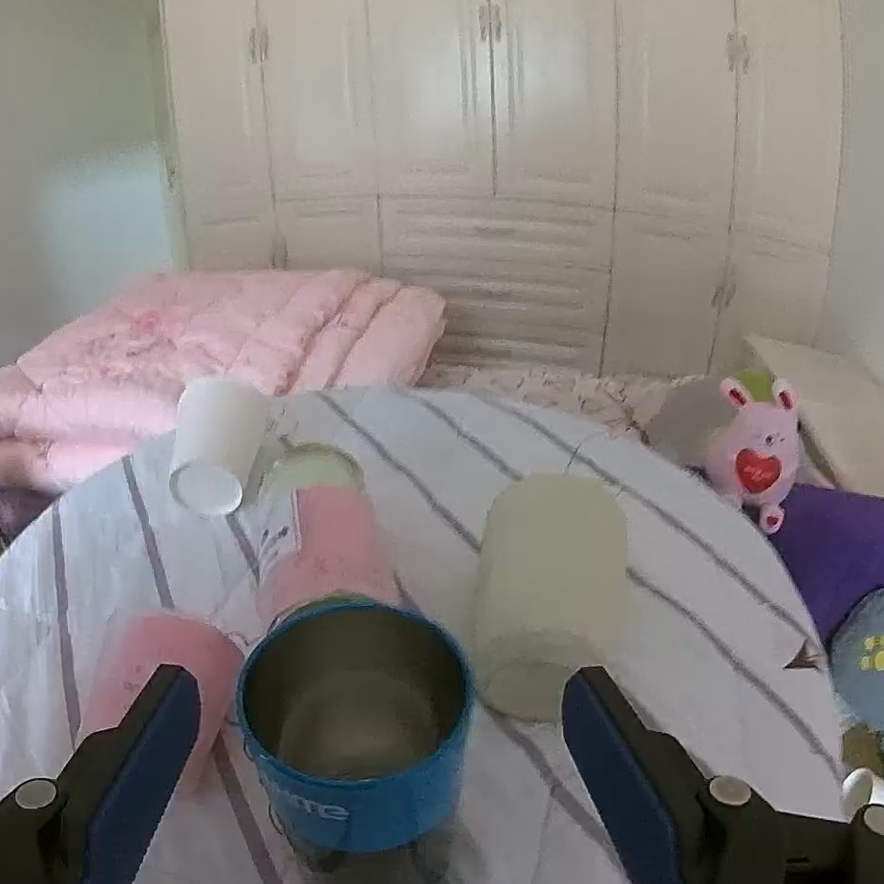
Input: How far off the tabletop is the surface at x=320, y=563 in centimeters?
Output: ~6.0 centimeters.
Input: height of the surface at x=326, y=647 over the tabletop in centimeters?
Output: ~9.2 centimeters.
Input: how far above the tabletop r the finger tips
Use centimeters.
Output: ~12.6 centimeters.
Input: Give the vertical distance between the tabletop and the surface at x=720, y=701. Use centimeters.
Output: ~0.0 centimeters.
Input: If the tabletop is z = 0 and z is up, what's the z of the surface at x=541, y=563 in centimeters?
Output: ~5.9 centimeters.
